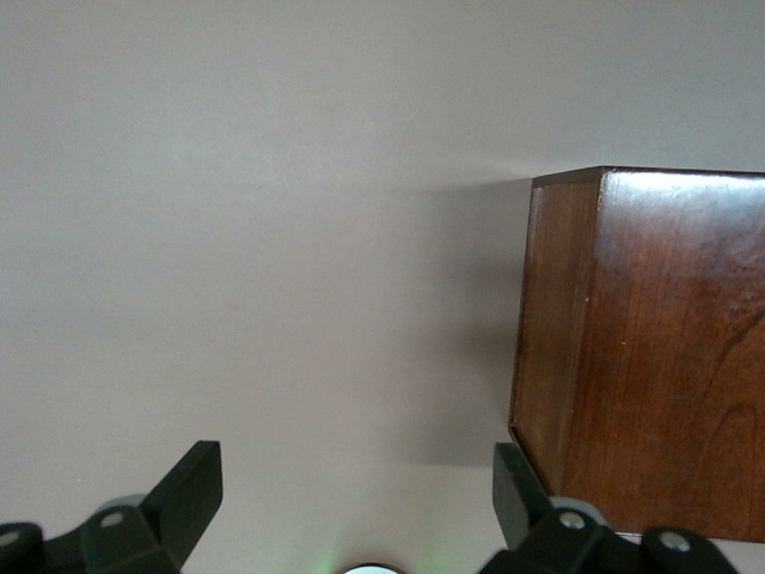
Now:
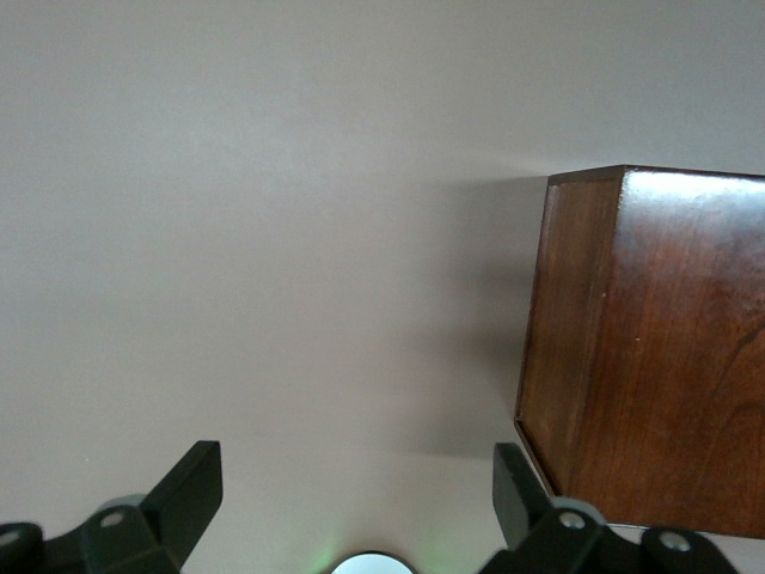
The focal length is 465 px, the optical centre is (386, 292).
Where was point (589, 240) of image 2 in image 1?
[572, 243]
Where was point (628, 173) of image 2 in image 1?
[606, 175]
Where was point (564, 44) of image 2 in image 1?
[543, 45]
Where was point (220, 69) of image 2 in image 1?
[198, 84]
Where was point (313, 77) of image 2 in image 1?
[292, 87]
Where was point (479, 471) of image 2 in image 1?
[476, 479]
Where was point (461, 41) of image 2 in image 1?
[439, 45]
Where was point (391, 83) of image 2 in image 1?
[370, 90]
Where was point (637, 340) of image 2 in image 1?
[623, 343]
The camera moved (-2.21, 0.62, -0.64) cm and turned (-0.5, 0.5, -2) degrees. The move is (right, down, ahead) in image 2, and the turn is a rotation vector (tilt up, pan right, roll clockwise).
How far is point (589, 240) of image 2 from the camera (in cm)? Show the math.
Match in image 1: (572, 243)
Lens distortion: small
With the camera's turn undone = (572, 243) rotated by (0.5, -0.5, 2) degrees = (569, 246)
Shift in x = 569 − 589 = -20 px
Pixels from centre = 569 − 386 = 183 px
Depth = (focal length × move right − pixels from centre × move ahead) ÷ shift = (465 × (-2.21) − 183 × (-0.64)) ÷ (-20) = (-1027.65 − (-117.12)) ÷ (-20) = -910.53 ÷ (-20) = 45.5 cm
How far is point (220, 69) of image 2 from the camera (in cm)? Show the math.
Match in image 1: (198, 84)
Lens distortion: small
With the camera's turn undone = (198, 84) rotated by (0.5, -0.5, 2) degrees = (200, 72)
Shift in x = 200 − 220 = -20 px
Pixels from centre = 200 − 386 = -186 px
Depth = (focal length × move right − pixels from centre × move ahead) ÷ shift = (465 × (-2.21) − (-186) × (-0.64)) ÷ (-20) = (-1027.65 − 119.04) ÷ (-20) = -1146.69 ÷ (-20) = 57.3 cm
